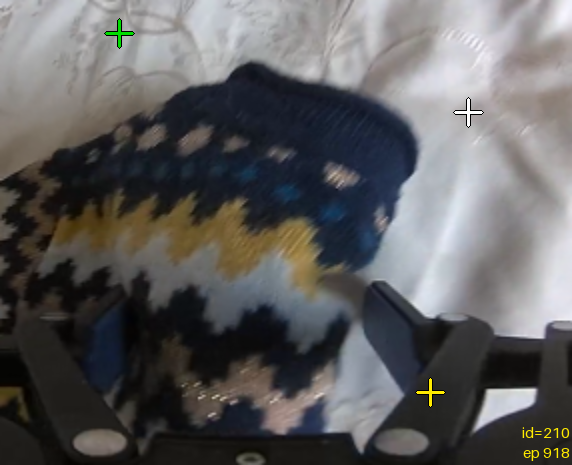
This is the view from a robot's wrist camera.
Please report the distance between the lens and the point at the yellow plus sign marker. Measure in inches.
2.9 inches, roughly.
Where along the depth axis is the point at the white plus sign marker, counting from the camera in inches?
6.9 inches, roughly.
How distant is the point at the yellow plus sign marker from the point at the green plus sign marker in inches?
That's roughly 10.6 inches.
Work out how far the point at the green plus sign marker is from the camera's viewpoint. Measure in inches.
10.6 inches, roughly.
